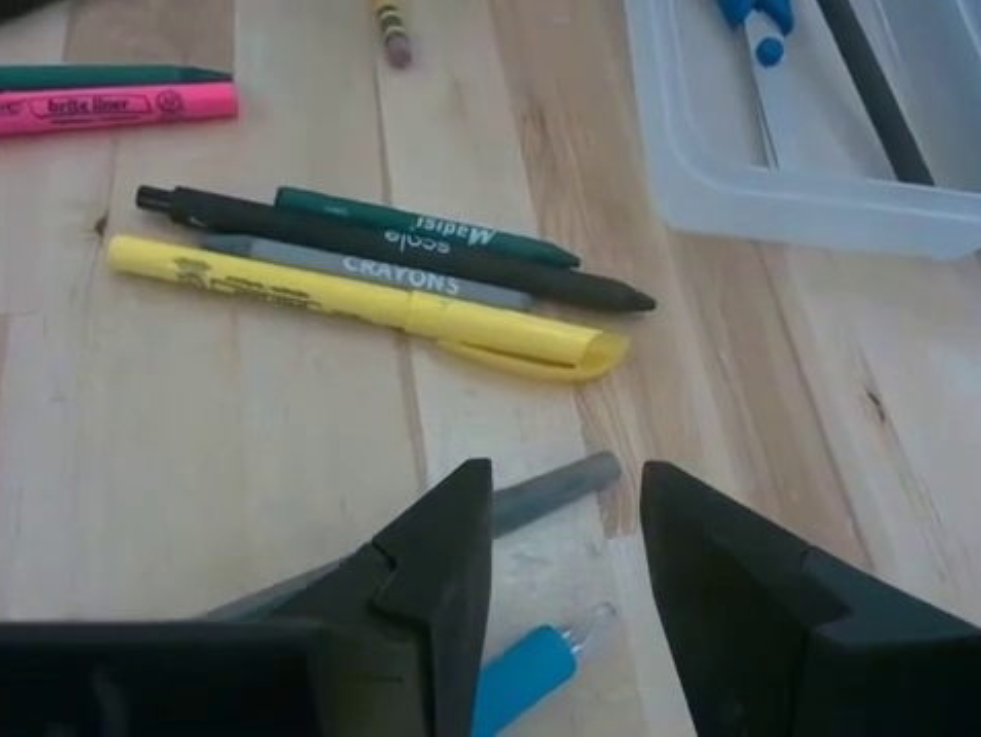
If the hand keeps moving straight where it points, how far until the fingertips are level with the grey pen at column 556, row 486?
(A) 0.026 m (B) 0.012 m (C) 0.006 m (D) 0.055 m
(D)
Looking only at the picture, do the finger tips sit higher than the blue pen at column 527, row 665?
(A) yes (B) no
(A)
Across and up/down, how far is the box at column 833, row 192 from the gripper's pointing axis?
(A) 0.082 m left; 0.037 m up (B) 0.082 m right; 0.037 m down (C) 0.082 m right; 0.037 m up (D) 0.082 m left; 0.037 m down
(C)
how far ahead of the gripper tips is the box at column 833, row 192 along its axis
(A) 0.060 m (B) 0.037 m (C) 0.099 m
(C)
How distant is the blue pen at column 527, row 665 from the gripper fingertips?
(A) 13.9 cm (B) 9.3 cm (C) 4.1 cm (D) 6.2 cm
(D)
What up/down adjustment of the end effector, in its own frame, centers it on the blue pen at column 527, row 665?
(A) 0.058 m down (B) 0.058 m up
(A)
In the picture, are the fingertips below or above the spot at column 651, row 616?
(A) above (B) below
(A)
